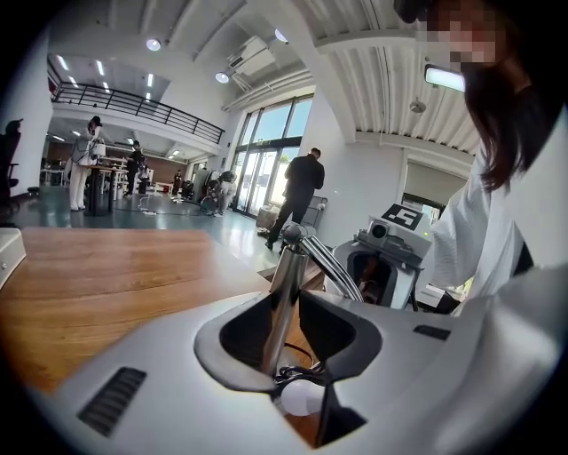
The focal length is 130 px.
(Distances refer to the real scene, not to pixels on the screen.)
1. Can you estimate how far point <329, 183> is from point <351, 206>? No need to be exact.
69 cm.
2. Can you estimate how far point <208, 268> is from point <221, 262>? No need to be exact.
7 cm.
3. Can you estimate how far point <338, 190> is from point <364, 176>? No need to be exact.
61 cm.
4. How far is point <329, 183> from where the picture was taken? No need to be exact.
278 cm.
